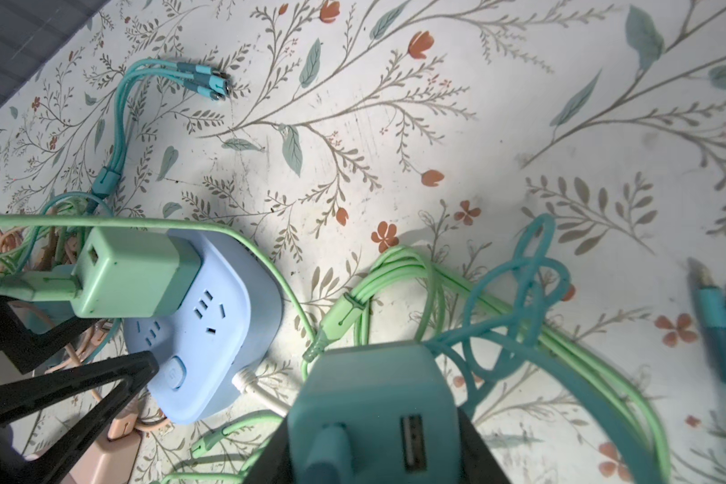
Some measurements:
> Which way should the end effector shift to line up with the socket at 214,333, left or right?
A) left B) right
A
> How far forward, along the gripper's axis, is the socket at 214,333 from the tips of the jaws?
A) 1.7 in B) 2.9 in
B
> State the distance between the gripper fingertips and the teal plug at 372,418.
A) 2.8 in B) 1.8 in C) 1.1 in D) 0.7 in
C
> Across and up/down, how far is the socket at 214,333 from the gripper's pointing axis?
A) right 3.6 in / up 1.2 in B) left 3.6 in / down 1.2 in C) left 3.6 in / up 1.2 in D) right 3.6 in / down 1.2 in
B
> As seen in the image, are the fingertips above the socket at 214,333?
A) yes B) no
B
